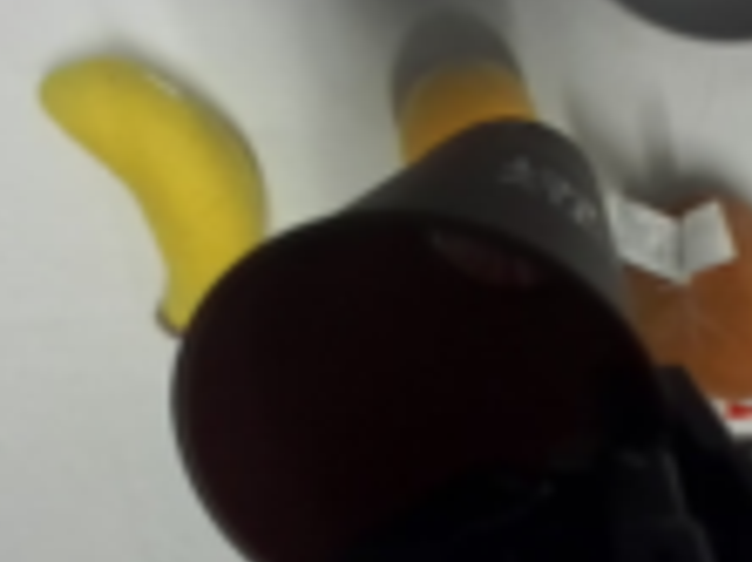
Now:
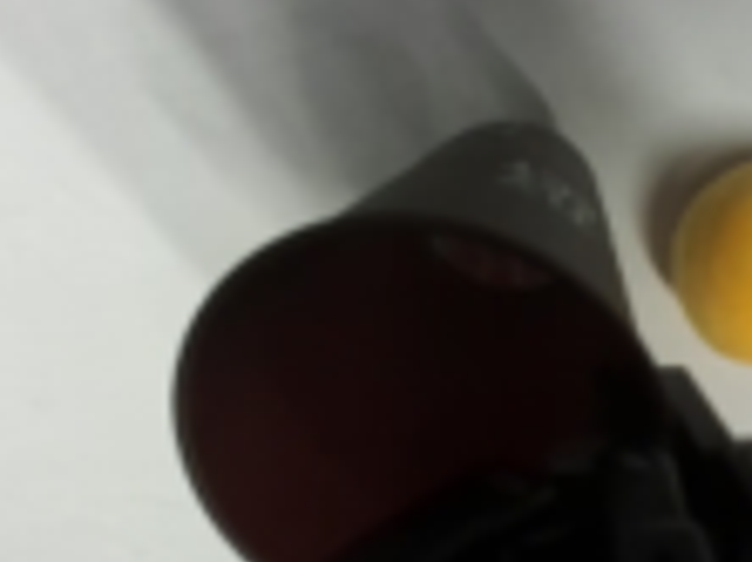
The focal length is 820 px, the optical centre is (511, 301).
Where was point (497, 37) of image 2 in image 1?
out of view
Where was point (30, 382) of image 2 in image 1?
out of view
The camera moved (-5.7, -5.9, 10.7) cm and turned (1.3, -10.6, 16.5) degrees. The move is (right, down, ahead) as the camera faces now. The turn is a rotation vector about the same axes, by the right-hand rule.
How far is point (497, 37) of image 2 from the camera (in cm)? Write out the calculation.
Match in image 1: out of view, so can't triangulate
Depth by eye ≈ 27.1 cm
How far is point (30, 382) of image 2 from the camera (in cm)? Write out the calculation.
Match in image 1: out of view, so can't triangulate
Depth by eye ≈ 31.5 cm
